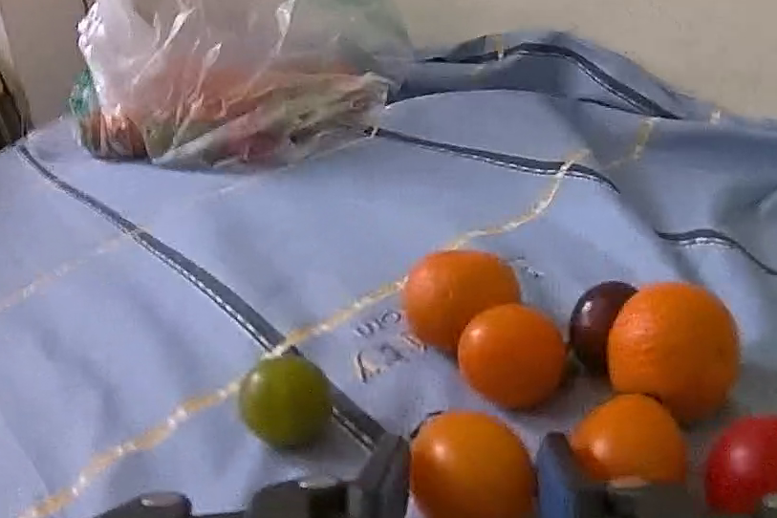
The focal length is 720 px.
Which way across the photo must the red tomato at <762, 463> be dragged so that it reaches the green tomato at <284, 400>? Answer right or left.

left

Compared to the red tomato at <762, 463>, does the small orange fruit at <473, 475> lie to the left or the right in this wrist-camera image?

left

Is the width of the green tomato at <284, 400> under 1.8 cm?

No.

